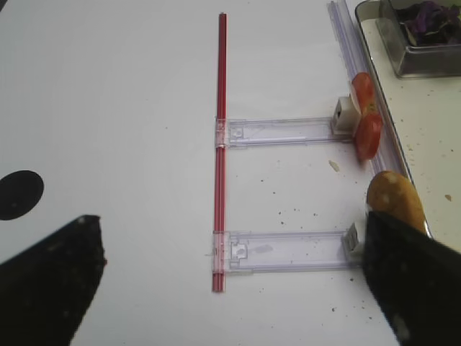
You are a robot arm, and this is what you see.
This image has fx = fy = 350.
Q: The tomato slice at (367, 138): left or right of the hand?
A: right
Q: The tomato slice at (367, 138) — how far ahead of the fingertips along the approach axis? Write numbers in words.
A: twenty centimetres
